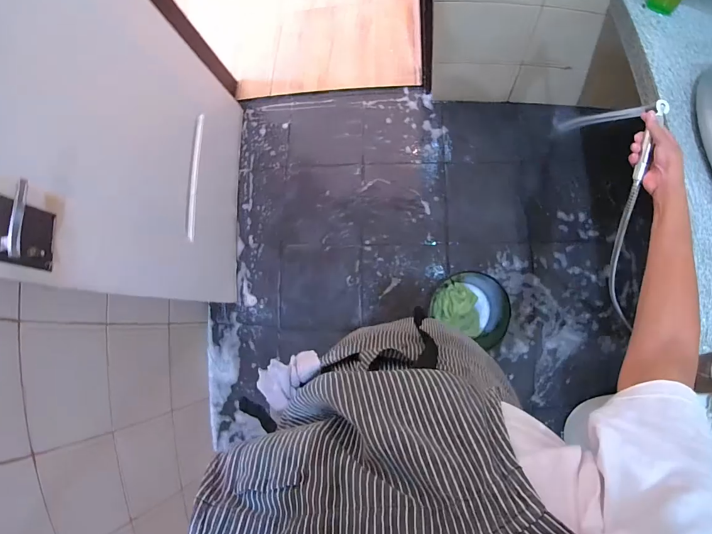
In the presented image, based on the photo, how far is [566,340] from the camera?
125.2 centimetres

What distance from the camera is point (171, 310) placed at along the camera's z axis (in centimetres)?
120.8

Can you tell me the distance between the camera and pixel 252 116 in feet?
5.078

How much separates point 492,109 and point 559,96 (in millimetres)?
278

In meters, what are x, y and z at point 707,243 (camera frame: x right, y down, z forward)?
(0.702, -0.029, 0.539)

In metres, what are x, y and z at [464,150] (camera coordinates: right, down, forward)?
(0.399, -0.429, 1.348)

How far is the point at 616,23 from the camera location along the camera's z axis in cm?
68.8

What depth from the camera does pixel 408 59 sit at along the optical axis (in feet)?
4.705

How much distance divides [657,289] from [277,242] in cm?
126.2

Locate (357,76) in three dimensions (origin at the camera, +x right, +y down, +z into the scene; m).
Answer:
(-0.004, -0.769, 1.438)

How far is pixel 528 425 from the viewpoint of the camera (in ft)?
0.822

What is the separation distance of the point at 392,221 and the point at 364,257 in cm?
16.3

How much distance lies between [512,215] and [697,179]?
766 millimetres

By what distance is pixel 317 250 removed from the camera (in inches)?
54.02

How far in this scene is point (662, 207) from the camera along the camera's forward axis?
37.7cm

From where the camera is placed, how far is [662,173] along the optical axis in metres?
0.388
